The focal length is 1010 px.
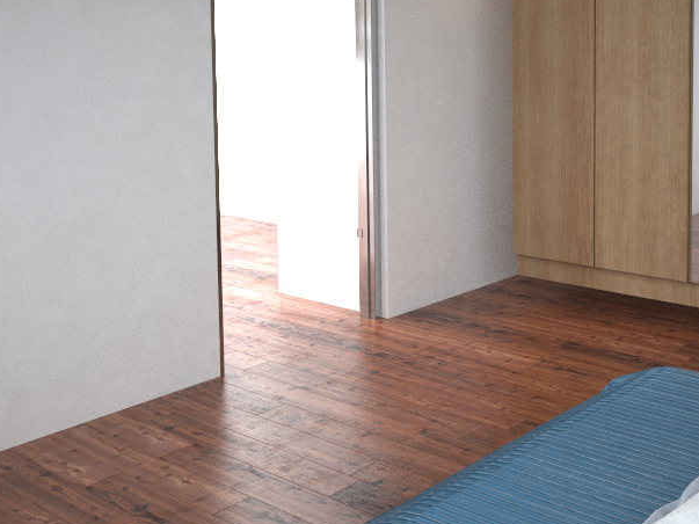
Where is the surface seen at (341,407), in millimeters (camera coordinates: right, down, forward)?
(-24, 489, 3596)

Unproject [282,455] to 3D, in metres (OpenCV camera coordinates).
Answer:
(-0.20, 0.58, 3.24)

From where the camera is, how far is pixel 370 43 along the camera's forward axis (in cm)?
432

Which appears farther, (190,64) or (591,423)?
(190,64)

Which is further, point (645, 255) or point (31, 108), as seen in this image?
point (645, 255)

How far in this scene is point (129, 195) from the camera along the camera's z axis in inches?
139

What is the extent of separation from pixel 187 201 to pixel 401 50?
1.29m

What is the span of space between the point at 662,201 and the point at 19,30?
8.54 feet

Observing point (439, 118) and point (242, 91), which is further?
point (242, 91)

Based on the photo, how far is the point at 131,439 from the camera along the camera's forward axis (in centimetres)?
339

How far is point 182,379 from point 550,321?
1.63 metres

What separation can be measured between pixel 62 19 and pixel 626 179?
240 cm

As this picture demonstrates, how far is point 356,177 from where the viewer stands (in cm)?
459

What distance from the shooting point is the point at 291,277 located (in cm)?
502

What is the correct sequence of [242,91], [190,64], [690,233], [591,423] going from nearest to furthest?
[591,423], [190,64], [690,233], [242,91]

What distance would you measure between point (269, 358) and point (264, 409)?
53cm

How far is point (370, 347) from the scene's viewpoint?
422cm

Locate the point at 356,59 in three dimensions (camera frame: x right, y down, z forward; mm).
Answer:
(28, -888, 4395)

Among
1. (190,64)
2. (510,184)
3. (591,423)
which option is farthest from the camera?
(510,184)

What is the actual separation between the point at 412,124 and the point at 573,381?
1.41 metres

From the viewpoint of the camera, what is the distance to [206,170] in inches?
147

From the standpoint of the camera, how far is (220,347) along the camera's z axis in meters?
3.97

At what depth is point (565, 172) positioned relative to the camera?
449 centimetres
